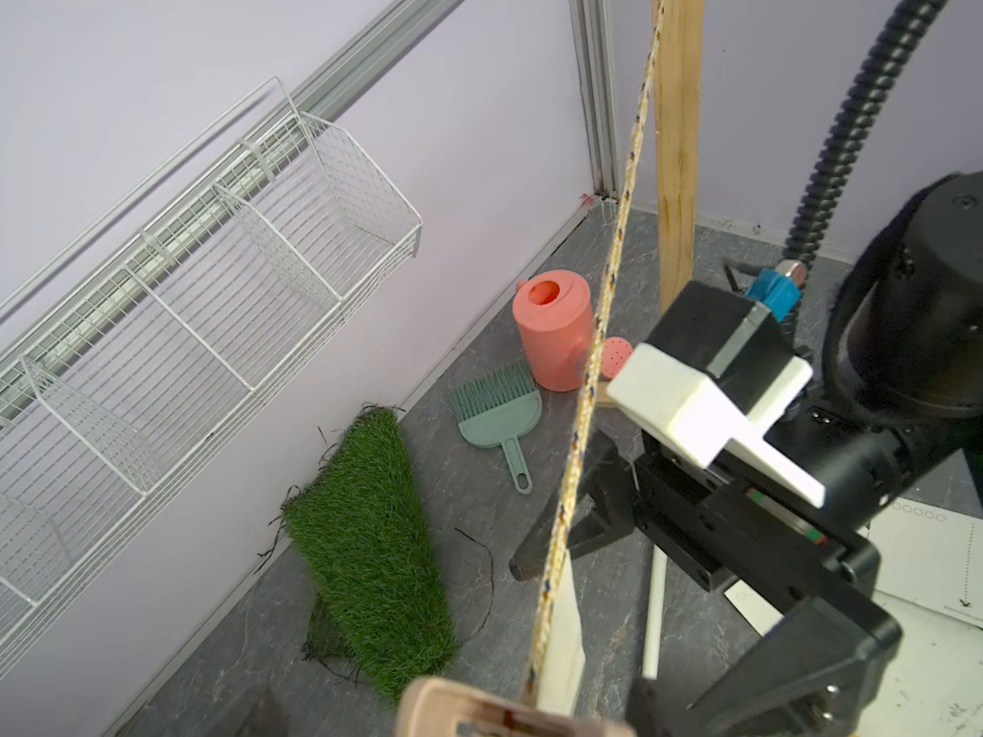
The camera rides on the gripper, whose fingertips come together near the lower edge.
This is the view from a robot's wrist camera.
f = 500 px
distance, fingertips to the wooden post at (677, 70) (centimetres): 37
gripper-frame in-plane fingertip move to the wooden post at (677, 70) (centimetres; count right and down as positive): [15, -13]
